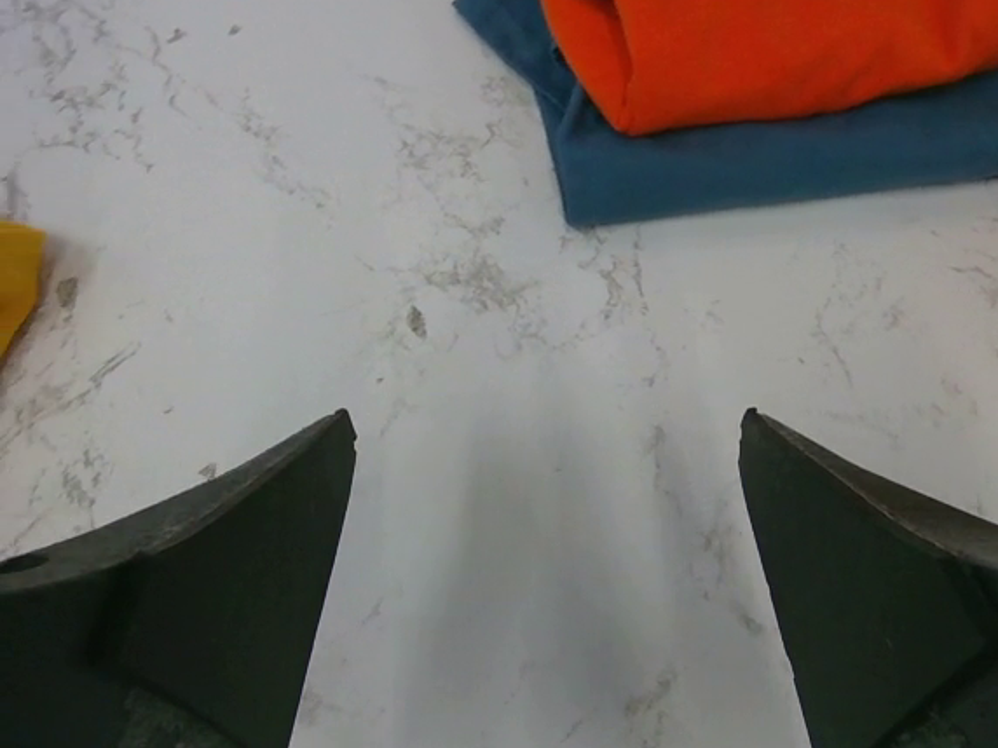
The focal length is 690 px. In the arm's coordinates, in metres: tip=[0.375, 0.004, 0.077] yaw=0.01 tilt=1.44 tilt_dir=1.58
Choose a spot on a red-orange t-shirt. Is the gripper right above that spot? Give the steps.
Red-orange t-shirt: at (707, 21)
Where the gripper would land: (546, 525)
Error right in the image ≈ 0.056 m
Error up in the image ≈ 0.154 m
Image right, in the arm's axes = (cos(yaw), sin(yaw)) = (cos(0.01), sin(0.01)) = (1.000, 0.010)
Image up, in the arm's axes = (-sin(yaw), cos(yaw)) = (-0.010, 1.000)
Move = error right × image right + error up × image up = 0.056 × (1.000, 0.010) + 0.154 × (-0.010, 1.000) = (0.054, 0.155) m
Target = tip + move = (0.375, 0.004) + (0.054, 0.155) = (0.429, 0.159) m
Length of the move = √(0.054² + 0.155²) = 0.164 m
Lined up (within 0.02 m)? 0.164 ≥ 0.02, so no
